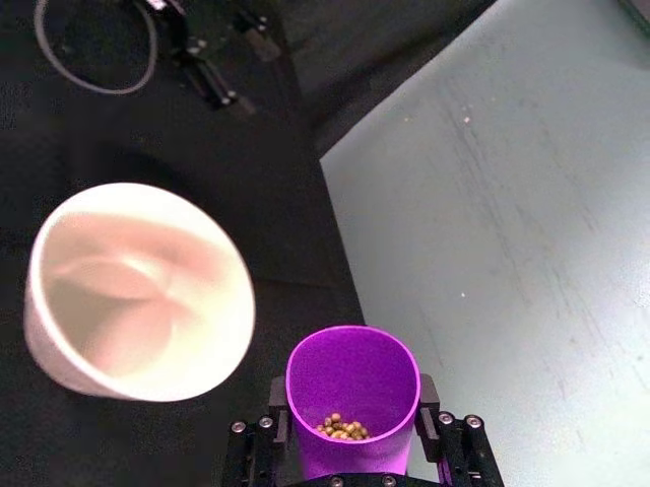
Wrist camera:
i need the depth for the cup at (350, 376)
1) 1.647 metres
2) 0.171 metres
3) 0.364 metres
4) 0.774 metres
2
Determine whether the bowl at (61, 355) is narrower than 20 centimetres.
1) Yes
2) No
1
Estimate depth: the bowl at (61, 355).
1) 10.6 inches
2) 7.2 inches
2
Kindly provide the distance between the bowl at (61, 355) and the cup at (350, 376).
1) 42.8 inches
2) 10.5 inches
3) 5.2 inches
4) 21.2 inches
3
